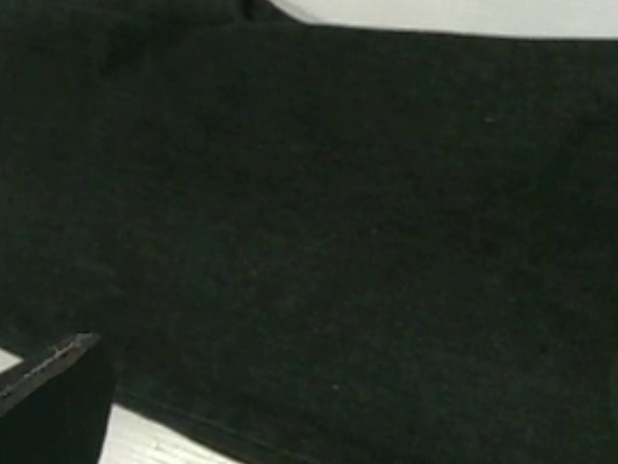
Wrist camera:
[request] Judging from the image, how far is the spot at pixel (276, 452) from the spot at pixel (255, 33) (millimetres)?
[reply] They're about 183 millimetres apart.
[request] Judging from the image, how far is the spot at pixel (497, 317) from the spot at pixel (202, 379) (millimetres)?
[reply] They're about 130 millimetres apart.
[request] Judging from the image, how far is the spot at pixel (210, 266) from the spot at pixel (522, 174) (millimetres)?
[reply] They're about 140 millimetres apart.
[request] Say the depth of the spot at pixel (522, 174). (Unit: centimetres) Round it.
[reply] I'd say 32 centimetres.
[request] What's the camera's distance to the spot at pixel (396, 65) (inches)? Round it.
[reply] I'd say 14 inches.
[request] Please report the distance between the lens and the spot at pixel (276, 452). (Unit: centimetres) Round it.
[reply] 35 centimetres from the camera.
